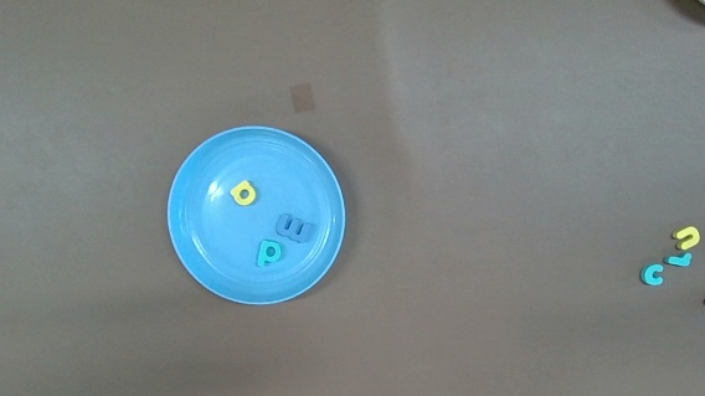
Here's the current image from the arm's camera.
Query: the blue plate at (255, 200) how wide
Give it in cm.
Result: ~19.6 cm
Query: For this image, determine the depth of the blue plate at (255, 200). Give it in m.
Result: ~0.551 m
